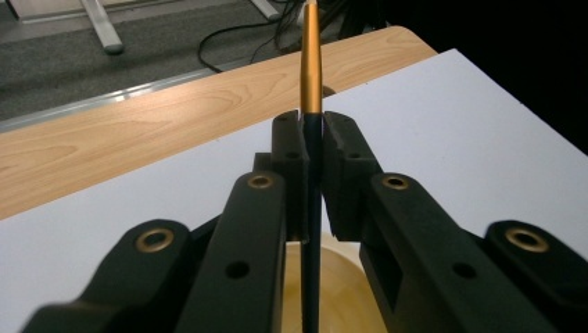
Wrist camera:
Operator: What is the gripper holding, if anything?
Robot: It is holding a thin, dark stick-like object with a gold-coloured upper part.
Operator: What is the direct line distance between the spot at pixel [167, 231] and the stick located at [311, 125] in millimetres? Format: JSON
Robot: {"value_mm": 63}
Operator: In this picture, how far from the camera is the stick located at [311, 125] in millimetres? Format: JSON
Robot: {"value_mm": 111}
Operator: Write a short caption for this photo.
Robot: Robot gripper above a white-covered table
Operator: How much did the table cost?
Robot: Can't tell from the photo.
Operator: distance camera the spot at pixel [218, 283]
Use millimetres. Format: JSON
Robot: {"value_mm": 51}
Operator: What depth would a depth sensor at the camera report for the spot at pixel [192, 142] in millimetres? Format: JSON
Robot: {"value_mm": 299}
